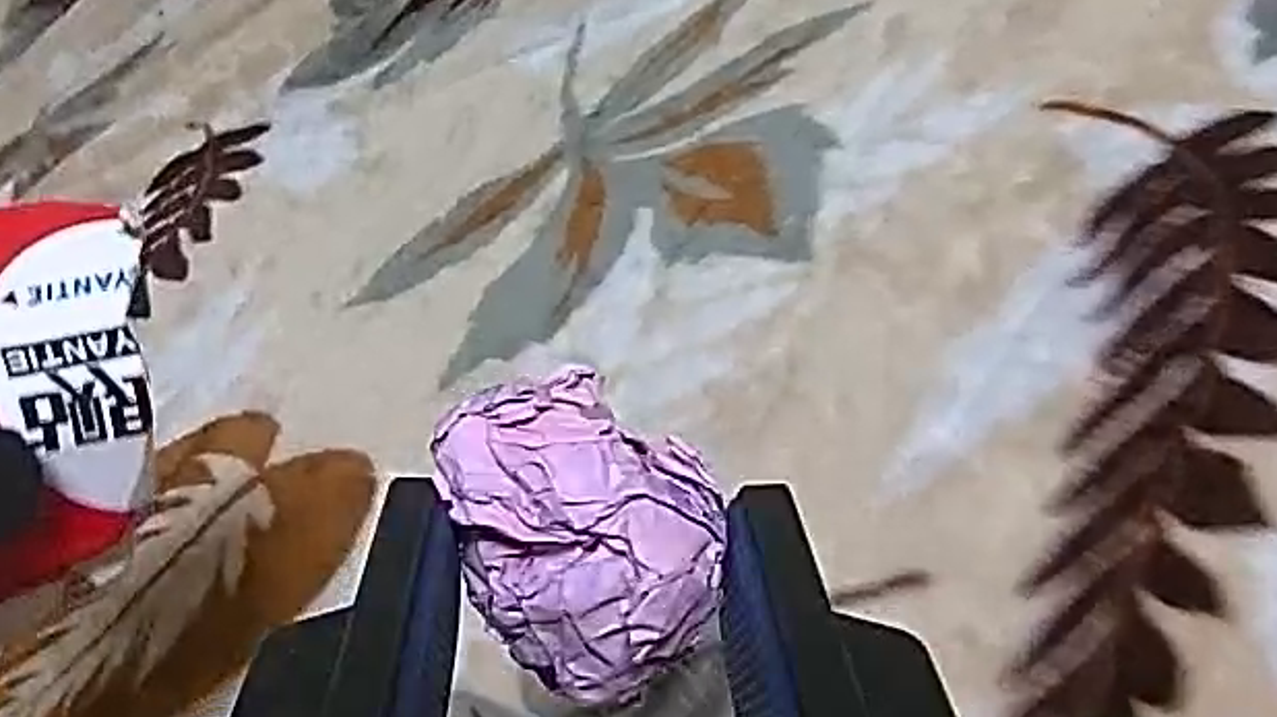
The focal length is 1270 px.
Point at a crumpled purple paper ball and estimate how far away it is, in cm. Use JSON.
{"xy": [592, 556], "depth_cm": 11.5}
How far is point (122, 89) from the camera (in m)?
0.604
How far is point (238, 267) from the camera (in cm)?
44.6
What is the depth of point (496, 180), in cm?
41.4
